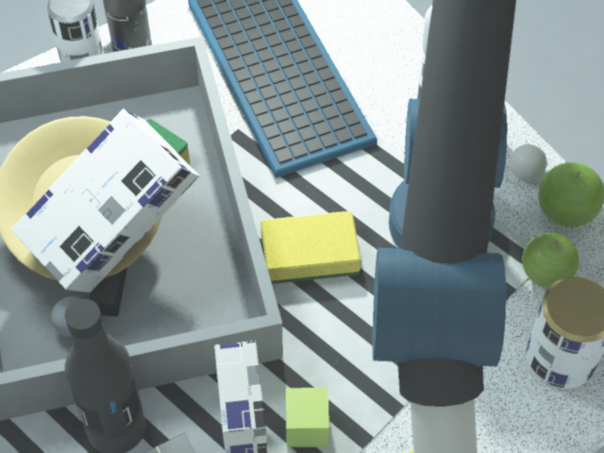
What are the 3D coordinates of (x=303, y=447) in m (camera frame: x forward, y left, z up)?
(1.212, -0.001, -0.223)

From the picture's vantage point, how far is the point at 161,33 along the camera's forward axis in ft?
5.01

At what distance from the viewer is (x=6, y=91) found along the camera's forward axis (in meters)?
1.40

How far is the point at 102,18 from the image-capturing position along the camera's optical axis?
253.0 cm

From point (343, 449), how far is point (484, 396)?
159 millimetres

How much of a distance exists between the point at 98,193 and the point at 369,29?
0.48 metres

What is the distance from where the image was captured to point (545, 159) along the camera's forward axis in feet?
4.51

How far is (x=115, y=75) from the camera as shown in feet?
4.67

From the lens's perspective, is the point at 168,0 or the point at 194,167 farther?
the point at 168,0

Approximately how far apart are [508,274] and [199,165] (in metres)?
0.38

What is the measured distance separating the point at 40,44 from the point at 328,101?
1214 mm

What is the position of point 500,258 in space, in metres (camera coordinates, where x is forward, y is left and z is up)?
(0.929, -0.153, -0.024)

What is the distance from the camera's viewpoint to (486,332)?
905 millimetres

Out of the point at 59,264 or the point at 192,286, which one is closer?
the point at 59,264

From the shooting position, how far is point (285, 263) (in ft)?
4.26

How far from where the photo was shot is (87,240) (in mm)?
1216

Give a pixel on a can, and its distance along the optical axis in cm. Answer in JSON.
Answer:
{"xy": [568, 333], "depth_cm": 116.2}

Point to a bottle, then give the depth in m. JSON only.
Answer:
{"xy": [102, 382], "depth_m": 1.086}
